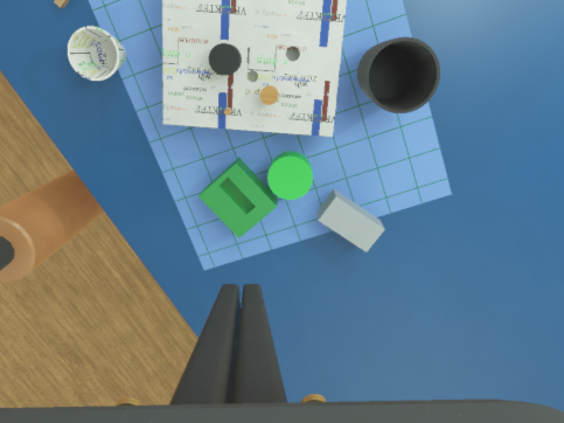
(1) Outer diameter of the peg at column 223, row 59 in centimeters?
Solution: approx. 2.9 cm
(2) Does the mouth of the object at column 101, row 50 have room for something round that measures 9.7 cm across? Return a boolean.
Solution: false
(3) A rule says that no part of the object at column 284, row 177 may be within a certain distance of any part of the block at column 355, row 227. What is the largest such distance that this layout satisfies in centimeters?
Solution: approx. 2.8 cm
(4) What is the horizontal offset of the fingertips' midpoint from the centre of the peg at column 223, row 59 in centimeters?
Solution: approx. 8.4 cm
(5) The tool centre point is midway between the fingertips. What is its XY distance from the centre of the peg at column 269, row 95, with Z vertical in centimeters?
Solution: approx. 3.3 cm
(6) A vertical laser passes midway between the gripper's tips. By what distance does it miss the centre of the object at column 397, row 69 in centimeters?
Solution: approx. 12.4 cm
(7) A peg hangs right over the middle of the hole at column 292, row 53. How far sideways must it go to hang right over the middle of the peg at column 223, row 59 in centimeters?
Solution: approx. 6.5 cm
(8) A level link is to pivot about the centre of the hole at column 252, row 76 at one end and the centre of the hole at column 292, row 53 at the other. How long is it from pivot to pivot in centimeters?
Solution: approx. 4.5 cm
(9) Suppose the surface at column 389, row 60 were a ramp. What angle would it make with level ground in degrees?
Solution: approx. 0 deg
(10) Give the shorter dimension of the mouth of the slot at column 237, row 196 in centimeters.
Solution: approx. 1.5 cm
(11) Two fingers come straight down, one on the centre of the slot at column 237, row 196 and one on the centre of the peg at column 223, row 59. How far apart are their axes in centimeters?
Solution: approx. 14.9 cm
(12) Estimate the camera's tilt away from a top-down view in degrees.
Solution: approx. 19 deg
